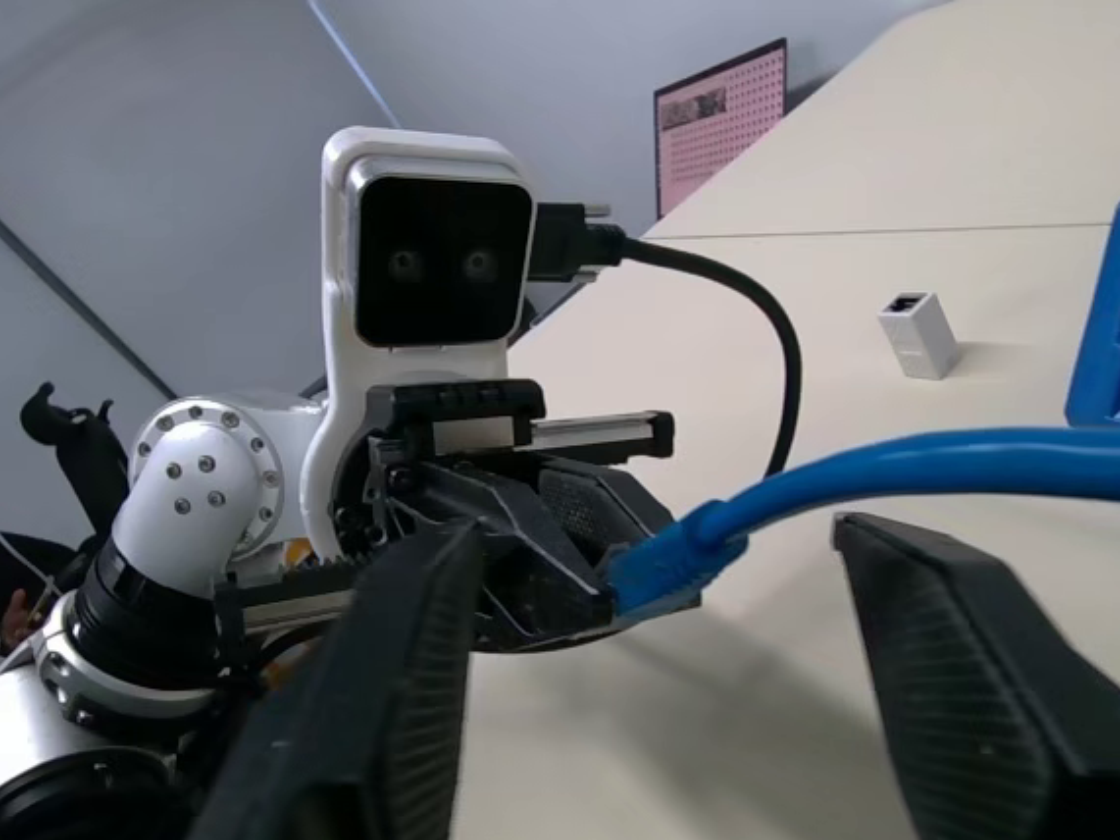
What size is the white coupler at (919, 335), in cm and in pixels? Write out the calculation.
True size ≈ 3.9 cm
Edges: (901, 293), (939, 379)
Size in pixels = sqrt((939 - 901)^2 + (379 - 293)^2) = 94 px
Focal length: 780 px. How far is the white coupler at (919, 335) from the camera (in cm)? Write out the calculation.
Distance from the camera = focal length * true size / size in pixels = 780 * 3.9 / 94 = 32.4 cm
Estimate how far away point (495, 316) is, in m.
0.188
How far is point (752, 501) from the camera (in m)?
0.089
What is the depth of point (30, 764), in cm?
25.6
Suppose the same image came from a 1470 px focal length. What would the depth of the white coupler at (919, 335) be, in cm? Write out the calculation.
Distance from the camera = focal length * true size / size in pixels = 1470 * 3.9 / 94 = 61.0 cm
